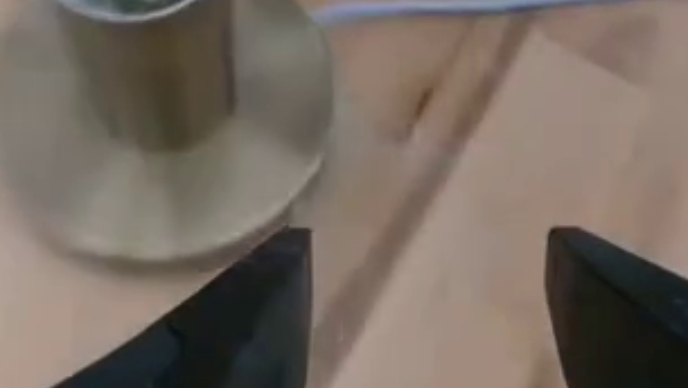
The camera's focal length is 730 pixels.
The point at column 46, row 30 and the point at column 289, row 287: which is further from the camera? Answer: The point at column 46, row 30
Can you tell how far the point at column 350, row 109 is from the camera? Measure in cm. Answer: 23.1cm
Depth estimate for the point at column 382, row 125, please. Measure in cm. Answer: 23.1cm
